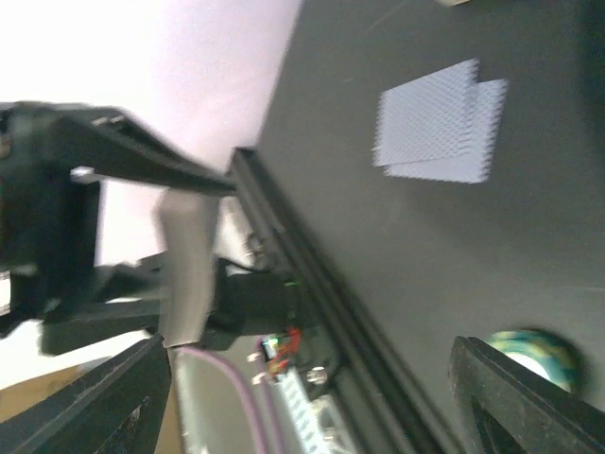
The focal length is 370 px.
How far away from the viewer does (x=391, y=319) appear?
0.277 meters

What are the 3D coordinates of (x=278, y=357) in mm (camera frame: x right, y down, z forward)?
(-21, 133, 379)

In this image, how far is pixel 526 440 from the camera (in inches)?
2.49

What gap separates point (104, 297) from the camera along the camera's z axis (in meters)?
0.191

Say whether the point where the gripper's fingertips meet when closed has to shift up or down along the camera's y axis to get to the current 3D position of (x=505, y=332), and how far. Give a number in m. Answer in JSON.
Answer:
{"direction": "down", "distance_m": 0.022}

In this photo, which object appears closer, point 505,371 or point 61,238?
point 505,371

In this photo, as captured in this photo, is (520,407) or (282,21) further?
(282,21)

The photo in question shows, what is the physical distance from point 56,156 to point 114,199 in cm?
49.0

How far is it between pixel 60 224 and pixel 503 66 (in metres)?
0.246

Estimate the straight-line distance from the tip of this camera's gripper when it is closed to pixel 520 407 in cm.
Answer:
4.8

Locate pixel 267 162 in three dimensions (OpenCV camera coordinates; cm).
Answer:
(-4.1, -8.8, 49.5)

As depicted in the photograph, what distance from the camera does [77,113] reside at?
0.148 metres

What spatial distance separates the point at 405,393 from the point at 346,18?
1.116 feet

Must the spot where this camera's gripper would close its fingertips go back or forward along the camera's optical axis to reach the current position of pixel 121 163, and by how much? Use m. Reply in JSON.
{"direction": "forward", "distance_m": 0.050}

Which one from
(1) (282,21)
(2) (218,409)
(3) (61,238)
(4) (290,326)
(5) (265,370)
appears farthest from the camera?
(2) (218,409)

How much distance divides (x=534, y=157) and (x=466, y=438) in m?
0.164

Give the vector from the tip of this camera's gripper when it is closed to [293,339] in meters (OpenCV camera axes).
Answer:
(-0.008, 0.078, 0.276)

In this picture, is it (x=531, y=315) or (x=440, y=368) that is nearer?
(x=531, y=315)

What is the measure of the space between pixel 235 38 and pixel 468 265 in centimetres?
45.1

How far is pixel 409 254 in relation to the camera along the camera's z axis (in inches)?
10.49

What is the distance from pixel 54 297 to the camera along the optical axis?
0.540 feet

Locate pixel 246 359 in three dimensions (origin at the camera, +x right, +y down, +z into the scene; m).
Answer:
(-0.070, 0.176, 0.492)

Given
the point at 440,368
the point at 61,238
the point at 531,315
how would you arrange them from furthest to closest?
the point at 440,368 > the point at 531,315 > the point at 61,238

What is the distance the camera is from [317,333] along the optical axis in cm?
34.1

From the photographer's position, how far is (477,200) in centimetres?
22.3

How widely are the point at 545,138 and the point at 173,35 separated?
0.466 meters

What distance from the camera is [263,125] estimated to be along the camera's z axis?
518mm
